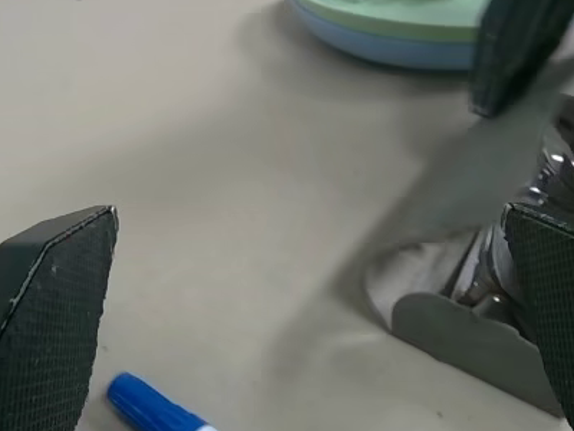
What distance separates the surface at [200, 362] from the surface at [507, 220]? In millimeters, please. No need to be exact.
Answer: roughly 106 millimetres
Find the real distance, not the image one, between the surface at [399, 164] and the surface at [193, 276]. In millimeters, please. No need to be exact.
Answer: roughly 107 millimetres
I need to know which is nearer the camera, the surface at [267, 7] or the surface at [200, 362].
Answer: the surface at [200, 362]
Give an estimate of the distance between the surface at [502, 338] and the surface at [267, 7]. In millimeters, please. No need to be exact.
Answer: roughly 310 millimetres
